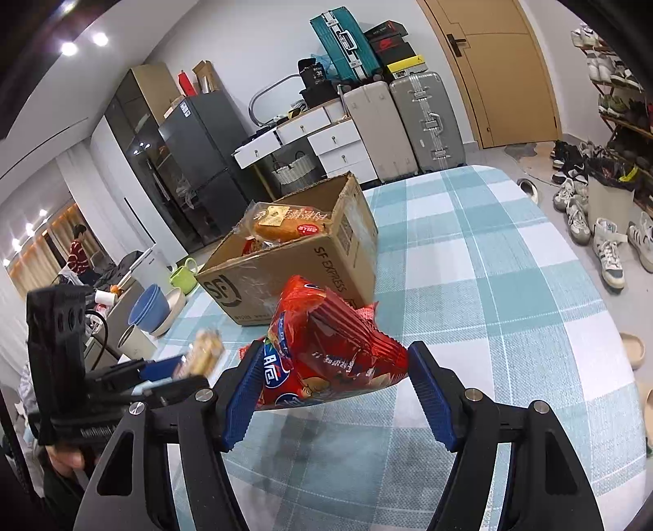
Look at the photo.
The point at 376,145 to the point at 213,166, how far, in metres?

1.340 metres

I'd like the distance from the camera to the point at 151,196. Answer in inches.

80.3 inches

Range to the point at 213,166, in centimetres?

176.1 centimetres

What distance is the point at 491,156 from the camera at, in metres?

1.502 metres

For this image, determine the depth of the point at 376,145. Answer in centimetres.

153.7 centimetres

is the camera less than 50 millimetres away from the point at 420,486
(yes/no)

no

